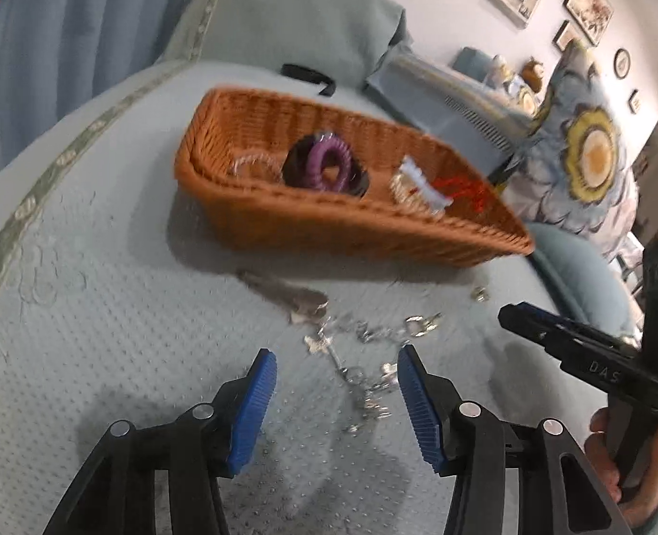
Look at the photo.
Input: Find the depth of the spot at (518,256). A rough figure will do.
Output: 15 inches.
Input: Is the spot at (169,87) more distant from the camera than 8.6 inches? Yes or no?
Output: Yes.
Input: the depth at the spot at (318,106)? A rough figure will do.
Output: 10 inches.
